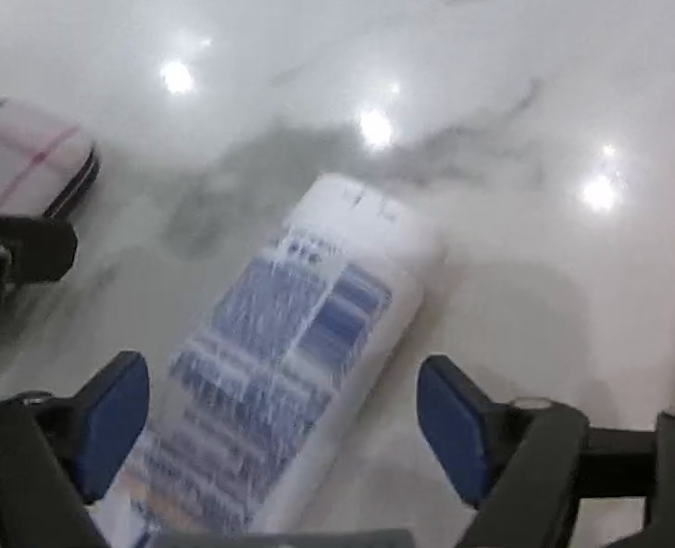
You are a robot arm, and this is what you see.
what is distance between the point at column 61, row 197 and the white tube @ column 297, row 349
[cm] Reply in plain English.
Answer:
The straight-line distance between the point at column 61, row 197 and the white tube @ column 297, row 349 is 9.3 centimeters.
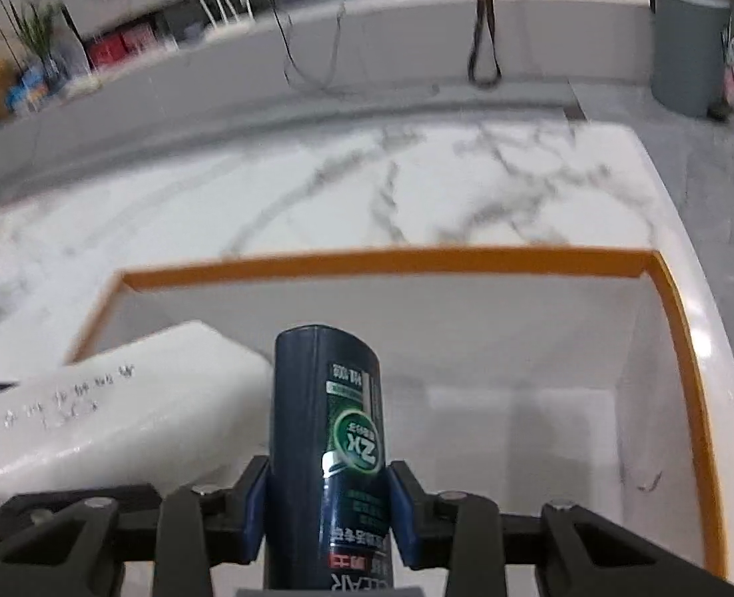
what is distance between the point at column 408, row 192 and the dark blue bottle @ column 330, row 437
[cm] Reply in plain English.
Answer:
The straight-line distance between the point at column 408, row 192 and the dark blue bottle @ column 330, row 437 is 37.6 centimeters.
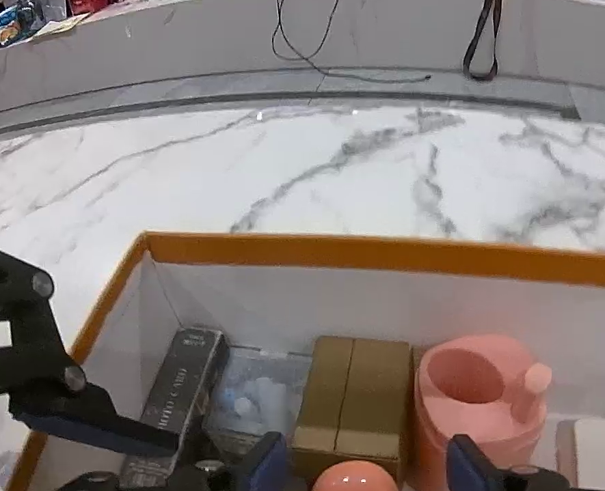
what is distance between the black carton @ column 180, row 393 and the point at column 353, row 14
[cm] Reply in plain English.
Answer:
The straight-line distance between the black carton @ column 180, row 393 and the point at column 353, row 14 is 156.6 centimeters.
